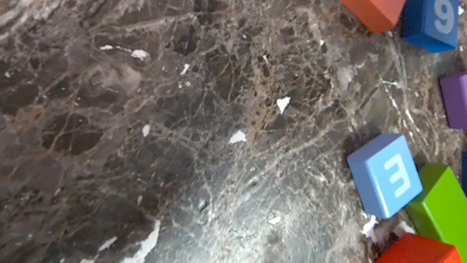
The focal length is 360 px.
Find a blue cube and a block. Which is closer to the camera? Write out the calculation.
Blue cube: at (430, 6), depth ≈ 20.1 cm
Block: at (388, 182), depth ≈ 17.6 cm
Comparison: 17.6 < 20.1
Closer: block
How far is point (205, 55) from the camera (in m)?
0.158
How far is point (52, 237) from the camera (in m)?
0.127
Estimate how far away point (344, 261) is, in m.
0.179
